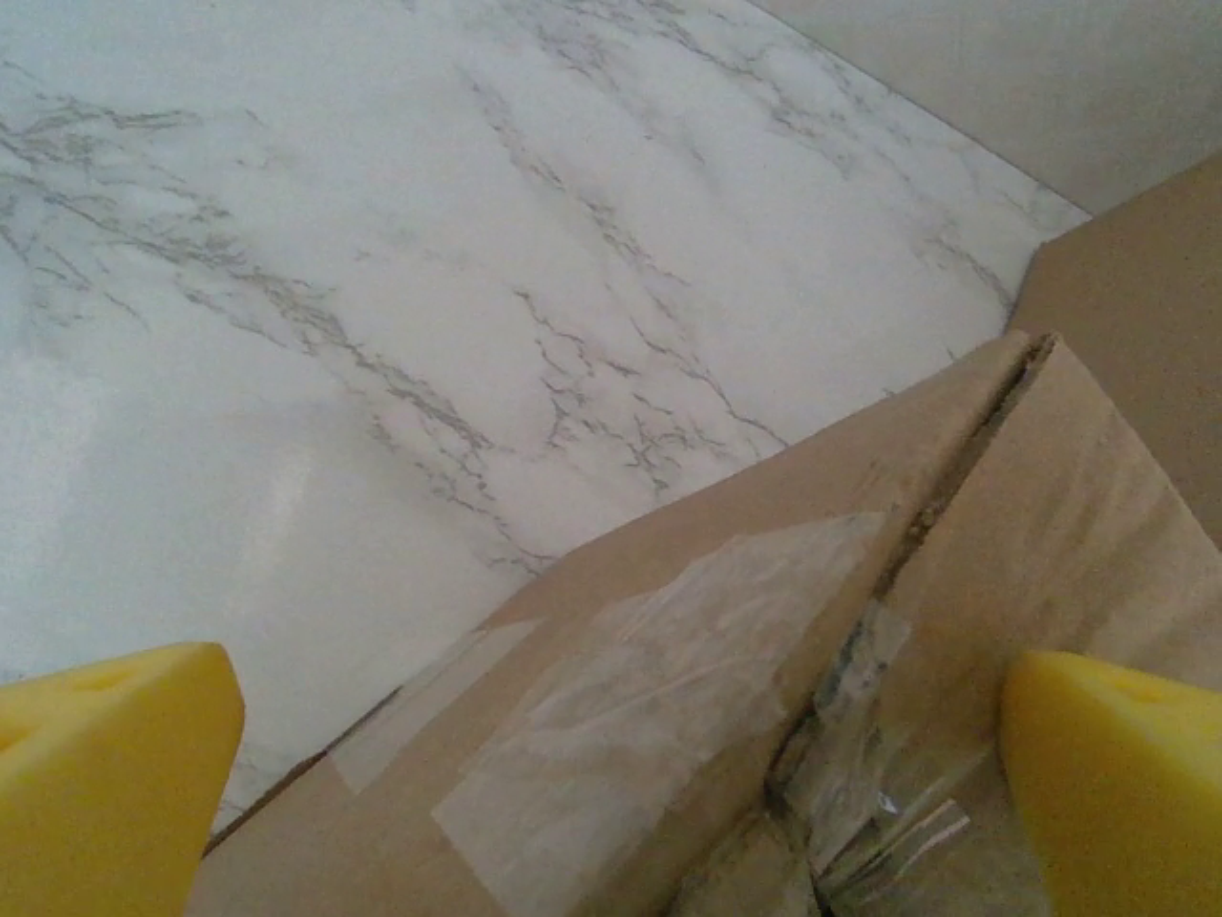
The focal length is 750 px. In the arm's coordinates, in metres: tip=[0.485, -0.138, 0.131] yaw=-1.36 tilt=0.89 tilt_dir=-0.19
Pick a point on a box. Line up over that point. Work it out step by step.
Box: pixel (764, 650)
Where the gripper would land: (615, 688)
Offset right in the image ≈ 0.005 m
Offset up in the image ≈ 0.004 m
Image right, in the arm's axes = (cos(yaw), sin(yaw)) = (cos(-1.36), sin(-1.36)) = (0.209, -0.978)
Image up, in the arm's axes = (-sin(yaw), cos(yaw)) = (0.978, 0.209)
Move = offset right × image right + offset up × image up = 0.005 × (0.209, -0.978) + 0.004 × (0.978, 0.209) = (0.005, -0.004) m
Target = tip + move = (0.485, -0.138) + (0.005, -0.004) = (0.490, -0.142) m
Length of the move = √(0.005² + (-0.004)²) = 0.006 m
Lined up before the move (within 0.02 m)? 0.006 < 0.02, so yes
